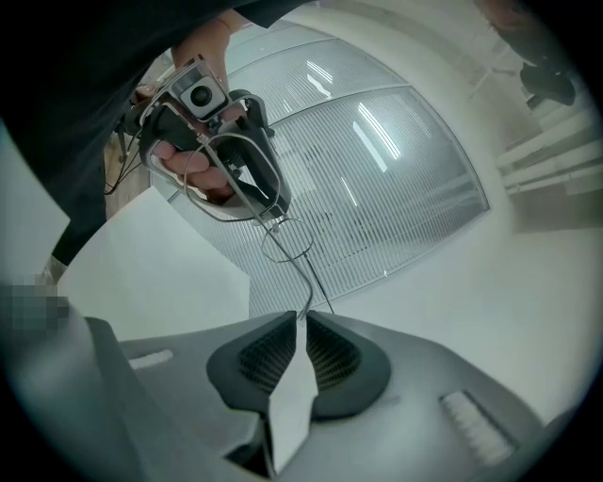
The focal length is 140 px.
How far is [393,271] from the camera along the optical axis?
61.1 cm

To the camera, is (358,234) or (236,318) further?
(358,234)

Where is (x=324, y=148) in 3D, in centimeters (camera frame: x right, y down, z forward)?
(12.9, -50.7, 70.0)

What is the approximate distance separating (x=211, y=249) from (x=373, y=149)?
3.113 ft

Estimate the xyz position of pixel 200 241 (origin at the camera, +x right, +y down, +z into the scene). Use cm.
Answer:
(-38.6, 0.6, 47.9)

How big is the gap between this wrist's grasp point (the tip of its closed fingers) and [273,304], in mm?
671

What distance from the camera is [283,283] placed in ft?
2.293

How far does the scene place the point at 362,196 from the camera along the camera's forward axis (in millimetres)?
665

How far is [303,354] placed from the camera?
59.9 centimetres

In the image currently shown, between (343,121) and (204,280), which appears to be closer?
(204,280)

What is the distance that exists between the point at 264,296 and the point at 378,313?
1.887ft

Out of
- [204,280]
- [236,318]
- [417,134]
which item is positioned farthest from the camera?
[417,134]

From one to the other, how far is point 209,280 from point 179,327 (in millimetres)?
197

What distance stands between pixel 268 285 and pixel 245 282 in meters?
0.121

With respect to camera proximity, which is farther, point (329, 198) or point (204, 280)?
point (329, 198)

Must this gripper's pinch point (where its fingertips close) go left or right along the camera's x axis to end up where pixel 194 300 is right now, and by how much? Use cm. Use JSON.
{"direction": "left", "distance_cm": 33.0}

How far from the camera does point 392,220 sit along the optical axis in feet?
2.108

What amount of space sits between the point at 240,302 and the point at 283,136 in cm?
92.5

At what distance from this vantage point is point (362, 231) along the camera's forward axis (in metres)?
0.664

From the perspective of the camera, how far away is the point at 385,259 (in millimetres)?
646

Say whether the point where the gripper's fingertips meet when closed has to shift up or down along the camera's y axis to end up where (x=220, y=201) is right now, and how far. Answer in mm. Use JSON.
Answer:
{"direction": "up", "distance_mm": 83}

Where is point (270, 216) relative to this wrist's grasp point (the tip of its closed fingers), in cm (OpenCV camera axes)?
(-1.6, -7.2, 0.1)

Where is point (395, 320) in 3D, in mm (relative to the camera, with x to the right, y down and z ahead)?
(453, 388, 558)

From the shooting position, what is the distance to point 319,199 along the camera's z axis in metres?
0.695

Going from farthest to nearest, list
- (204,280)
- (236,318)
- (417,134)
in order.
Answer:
(417,134), (236,318), (204,280)

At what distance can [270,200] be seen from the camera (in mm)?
102

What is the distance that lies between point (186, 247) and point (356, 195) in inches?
29.98
